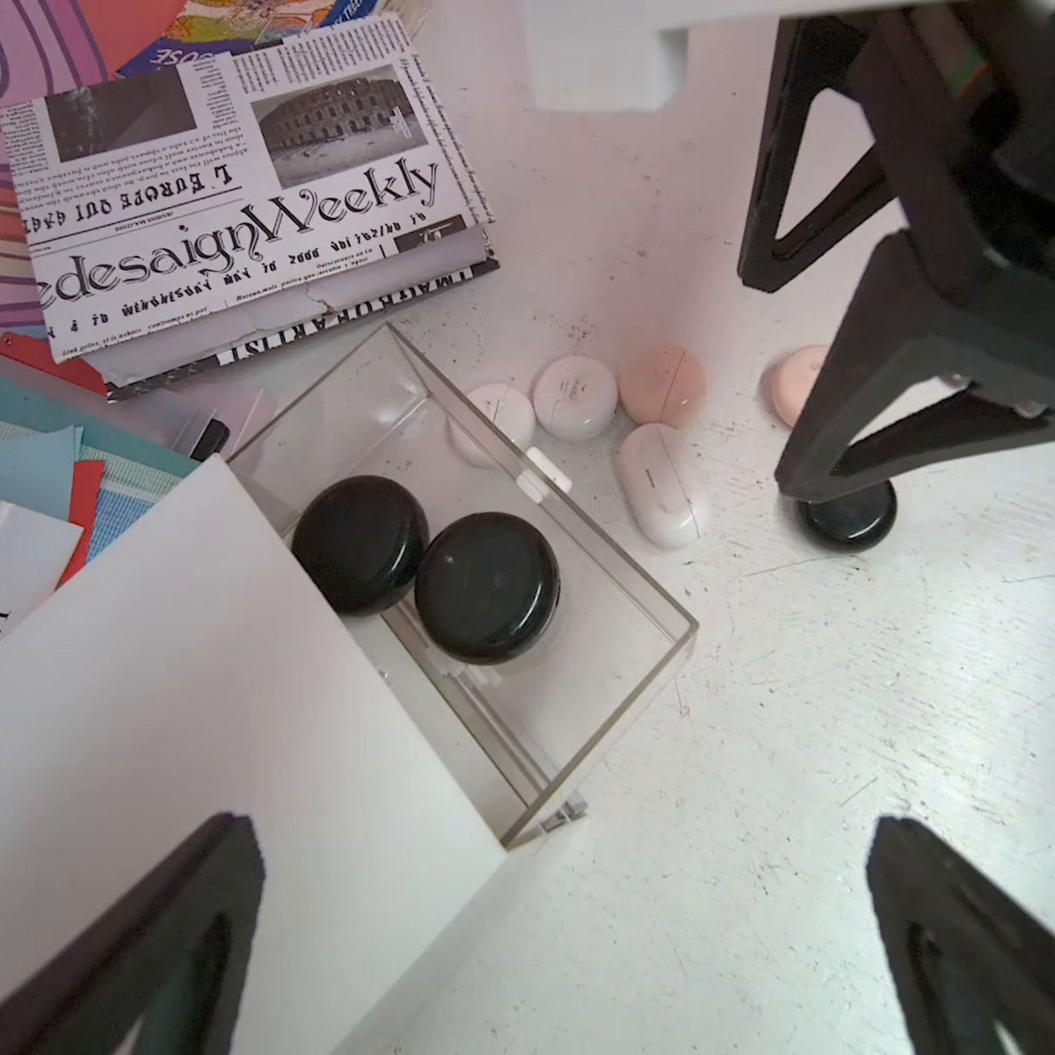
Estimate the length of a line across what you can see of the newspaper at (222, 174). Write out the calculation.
Physical size ≈ 24.8 cm
Edge pixels: (27, 237), (438, 105)
Size in pixels = √((438 - 27)² + (237 - 105)²) = 432 px
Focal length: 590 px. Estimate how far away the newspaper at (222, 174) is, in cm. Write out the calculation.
Distance = focal length · physical size / size in pixels = 590 · 24.8 / 432 = 33.9 cm
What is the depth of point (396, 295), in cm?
38.7
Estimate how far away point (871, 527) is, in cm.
28.8
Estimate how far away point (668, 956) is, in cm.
25.1
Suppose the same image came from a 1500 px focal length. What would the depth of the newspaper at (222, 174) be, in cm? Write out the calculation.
Distance = focal length · physical size / size in pixels = 1500 · 24.8 / 432 = 86.1 cm
